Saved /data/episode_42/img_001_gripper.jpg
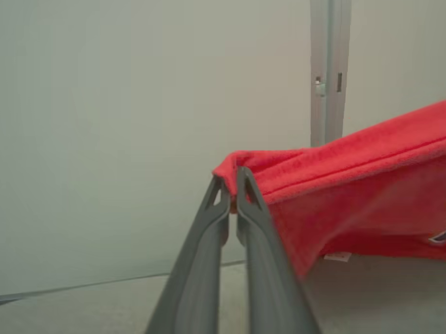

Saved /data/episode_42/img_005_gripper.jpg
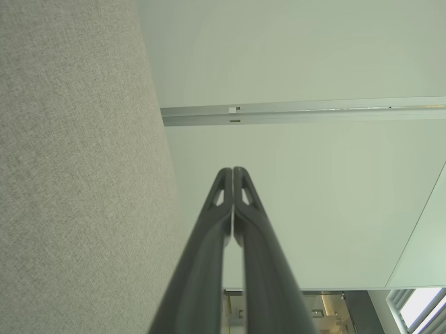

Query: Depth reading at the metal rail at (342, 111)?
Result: That's 73 centimetres.
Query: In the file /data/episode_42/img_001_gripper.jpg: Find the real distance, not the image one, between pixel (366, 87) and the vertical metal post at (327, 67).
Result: Around 9 centimetres.
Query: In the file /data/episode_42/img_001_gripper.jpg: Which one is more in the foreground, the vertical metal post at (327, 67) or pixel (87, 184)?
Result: Going with the vertical metal post at (327, 67).
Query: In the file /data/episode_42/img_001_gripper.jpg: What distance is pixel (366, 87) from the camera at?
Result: Roughly 43 centimetres.
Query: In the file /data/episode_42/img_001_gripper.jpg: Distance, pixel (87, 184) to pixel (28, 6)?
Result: Around 32 centimetres, point to point.
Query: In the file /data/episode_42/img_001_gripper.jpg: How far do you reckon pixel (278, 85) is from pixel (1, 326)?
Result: About 50 centimetres apart.
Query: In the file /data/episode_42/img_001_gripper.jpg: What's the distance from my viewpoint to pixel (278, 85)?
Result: Somewhere near 42 centimetres.
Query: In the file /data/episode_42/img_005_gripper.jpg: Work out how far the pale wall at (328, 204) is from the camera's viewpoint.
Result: Roughly 93 centimetres.
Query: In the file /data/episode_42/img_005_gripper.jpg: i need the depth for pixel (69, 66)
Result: Estimated at 19 centimetres.
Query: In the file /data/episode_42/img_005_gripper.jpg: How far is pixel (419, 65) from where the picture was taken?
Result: Roughly 64 centimetres.
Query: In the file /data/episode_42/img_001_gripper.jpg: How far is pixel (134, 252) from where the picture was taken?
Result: It's roughly 55 centimetres from the lens.
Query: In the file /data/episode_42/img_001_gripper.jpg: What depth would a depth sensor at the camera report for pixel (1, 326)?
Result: It's roughly 26 centimetres from the lens.
